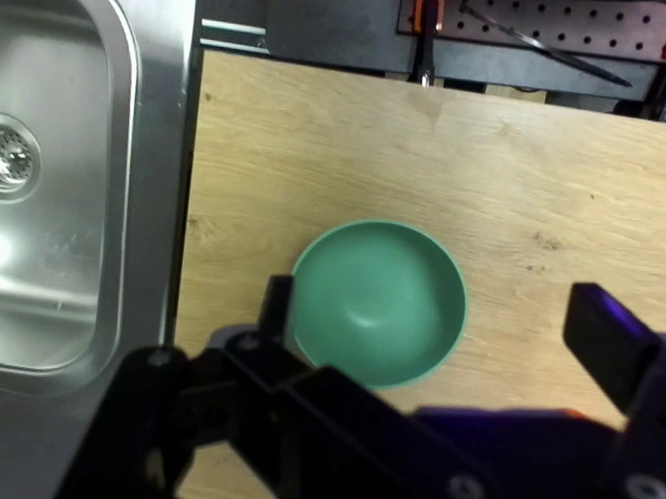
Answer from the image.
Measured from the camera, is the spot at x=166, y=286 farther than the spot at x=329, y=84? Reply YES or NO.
YES

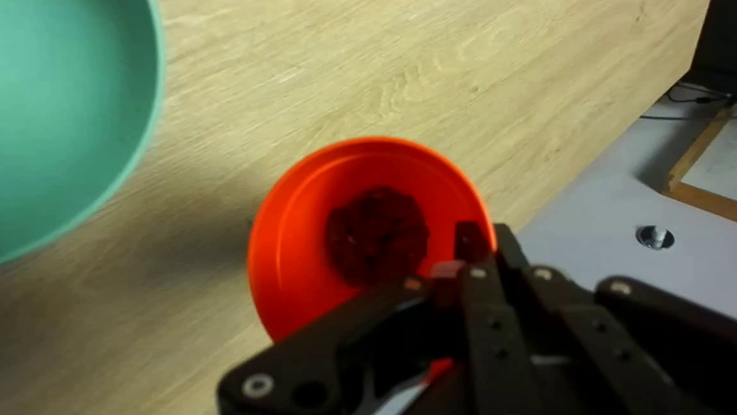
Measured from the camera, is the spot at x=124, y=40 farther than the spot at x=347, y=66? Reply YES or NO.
NO

